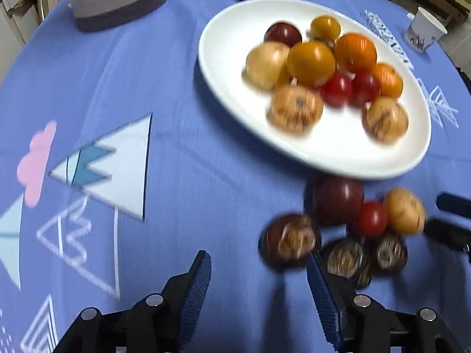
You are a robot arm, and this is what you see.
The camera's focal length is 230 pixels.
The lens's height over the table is seventeen centimetres.
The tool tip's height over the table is three centimetres.
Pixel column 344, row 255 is two centimetres above the table.
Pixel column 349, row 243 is two centimetres above the table.
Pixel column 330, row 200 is three centimetres above the table.
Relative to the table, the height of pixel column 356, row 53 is five centimetres.
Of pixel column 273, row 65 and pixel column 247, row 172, pixel column 247, row 172 is lower.
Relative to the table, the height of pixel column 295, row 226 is two centimetres.
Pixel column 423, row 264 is zero centimetres above the table.
